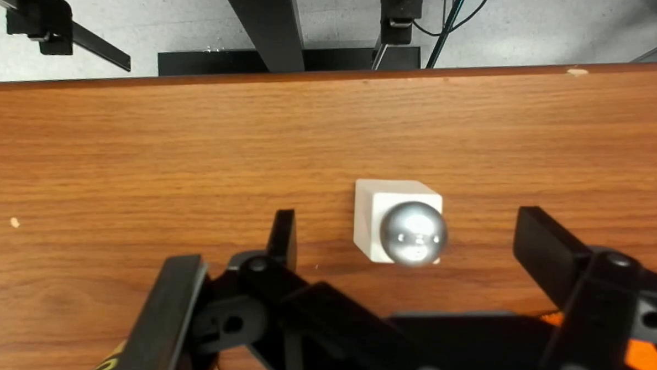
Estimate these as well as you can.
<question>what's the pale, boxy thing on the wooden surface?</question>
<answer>a white block</answer>
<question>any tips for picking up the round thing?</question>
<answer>grip it gently from both sides, since it's smooth and could slip or roll away.</answer>
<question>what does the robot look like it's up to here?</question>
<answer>it seems to be lining up its open gripper over the items on the table, maybe to pick something up.</answer>
<question>How far from the camera would you say the shiny silver ball at pixel column 413, row 233 is? (in millimeters)</question>
<answer>The shiny silver ball at pixel column 413, row 233 sits 173 mm from the camera.</answer>
